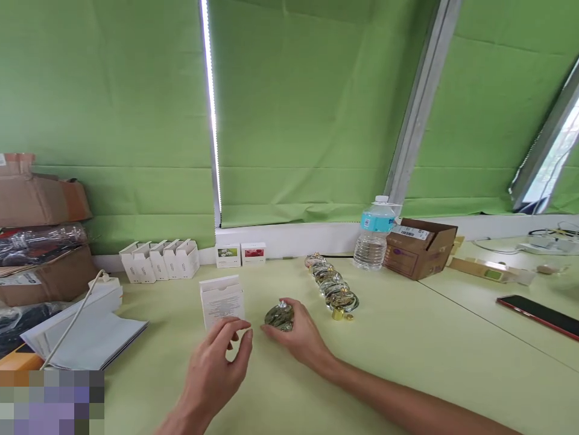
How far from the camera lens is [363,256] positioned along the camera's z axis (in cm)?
65.7

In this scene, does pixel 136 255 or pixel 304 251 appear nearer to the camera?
pixel 136 255

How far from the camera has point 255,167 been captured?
666mm

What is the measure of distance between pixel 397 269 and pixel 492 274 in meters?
0.28

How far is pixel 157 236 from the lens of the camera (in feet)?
1.78

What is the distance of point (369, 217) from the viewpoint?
1.935ft

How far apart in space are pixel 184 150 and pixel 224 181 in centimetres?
17.9

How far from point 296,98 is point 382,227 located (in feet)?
1.96

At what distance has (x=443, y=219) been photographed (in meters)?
0.99

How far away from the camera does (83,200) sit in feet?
1.54

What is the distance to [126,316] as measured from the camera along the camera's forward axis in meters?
0.39

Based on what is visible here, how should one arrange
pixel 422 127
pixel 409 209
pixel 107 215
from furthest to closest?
pixel 409 209
pixel 422 127
pixel 107 215

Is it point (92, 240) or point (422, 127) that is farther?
point (422, 127)

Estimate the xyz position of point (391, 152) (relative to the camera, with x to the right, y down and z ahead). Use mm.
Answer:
(389, -332, 778)

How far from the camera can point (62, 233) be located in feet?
1.27

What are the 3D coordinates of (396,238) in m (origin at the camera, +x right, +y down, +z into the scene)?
(0.328, 0.087, 0.640)

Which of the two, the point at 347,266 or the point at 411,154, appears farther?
the point at 411,154

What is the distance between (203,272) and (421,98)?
1.04 m

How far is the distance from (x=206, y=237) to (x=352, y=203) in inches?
23.58

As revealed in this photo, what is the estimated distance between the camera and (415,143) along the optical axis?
74.2 centimetres

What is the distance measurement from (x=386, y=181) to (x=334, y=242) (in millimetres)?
400

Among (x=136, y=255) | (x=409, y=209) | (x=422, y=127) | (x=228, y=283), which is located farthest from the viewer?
(x=409, y=209)

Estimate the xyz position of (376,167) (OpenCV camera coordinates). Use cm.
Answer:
(34.0, -26.2, 79.5)
